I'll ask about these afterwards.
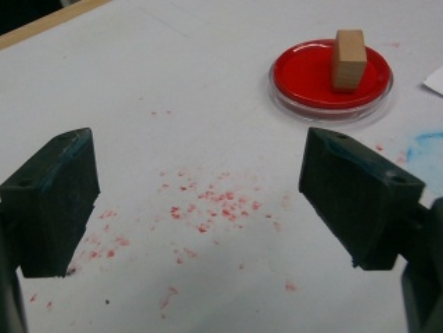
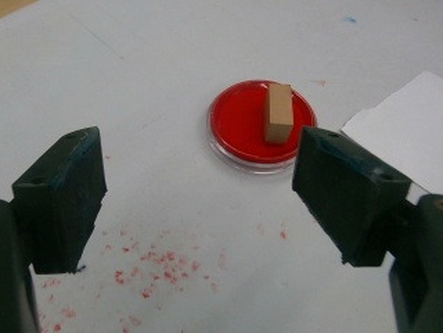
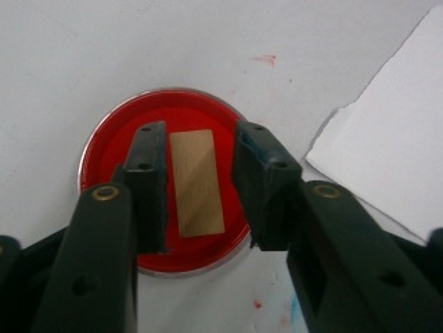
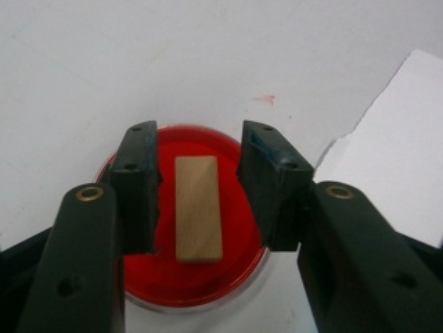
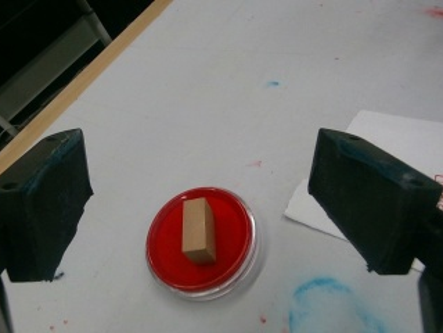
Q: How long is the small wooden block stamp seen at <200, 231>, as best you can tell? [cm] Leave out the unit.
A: 4.1
